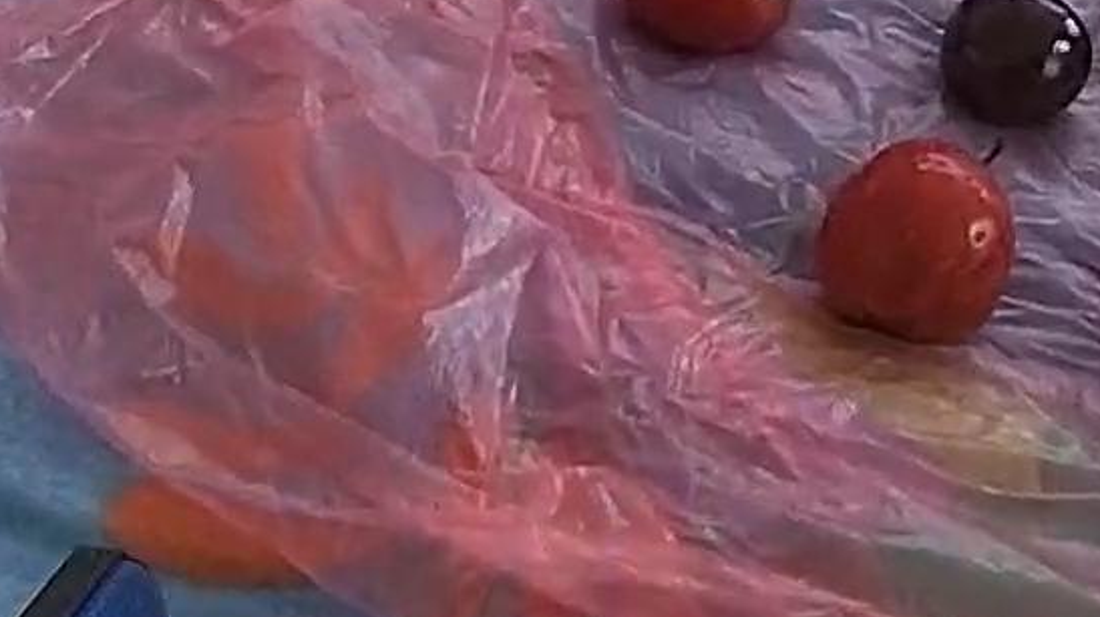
Tell me the distance from the viewpoint to the small red apple located at (922,230).
20.0 centimeters
What width must the gripper clear to close on the small red apple located at (922,230)?
3.3 centimeters
The pink plastic sheet located at (284,121) is how far from the camera?
20.2 centimeters
